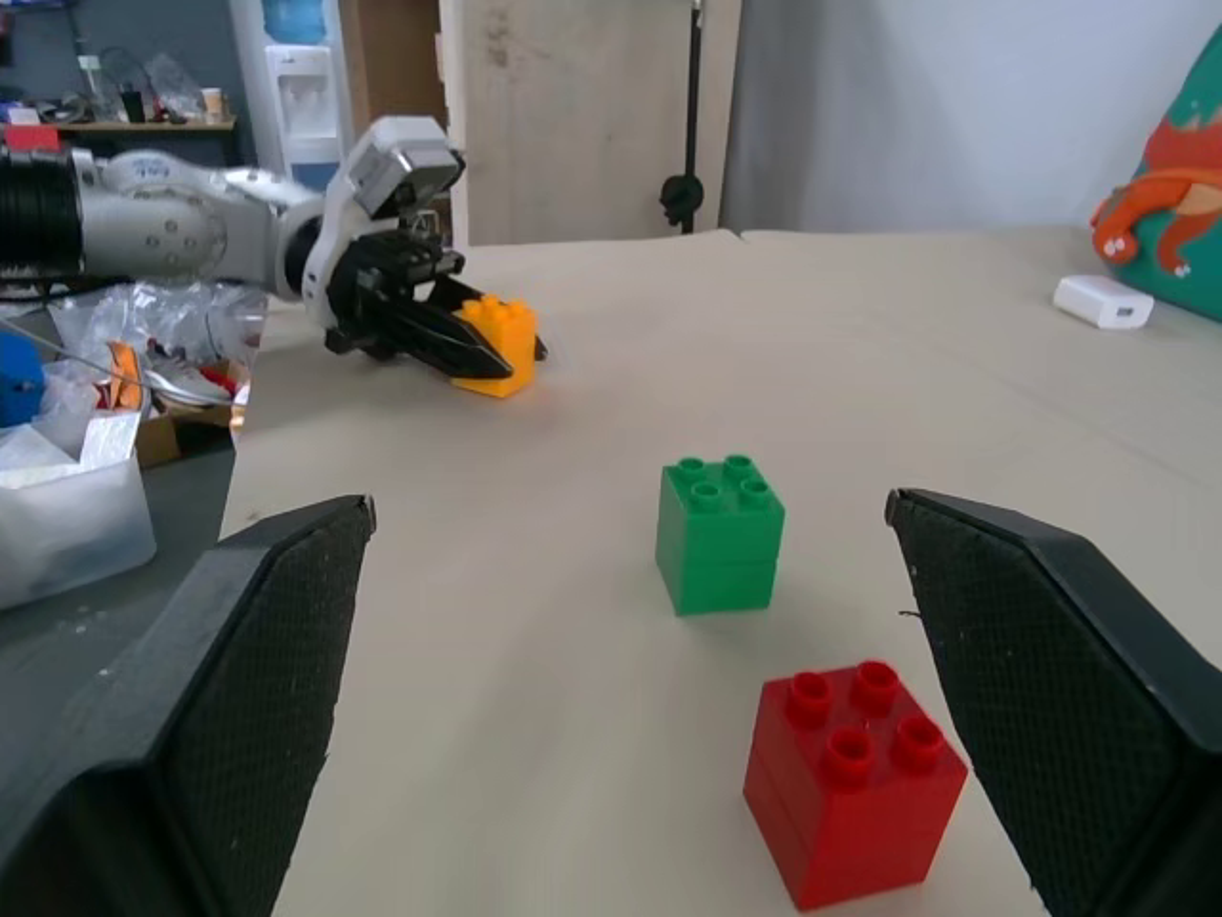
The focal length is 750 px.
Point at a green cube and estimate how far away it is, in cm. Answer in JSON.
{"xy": [718, 511], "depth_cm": 23.1}
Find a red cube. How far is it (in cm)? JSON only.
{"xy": [854, 778], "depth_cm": 14.4}
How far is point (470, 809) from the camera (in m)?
0.179
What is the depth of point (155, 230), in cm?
36.0
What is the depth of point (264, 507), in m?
0.290
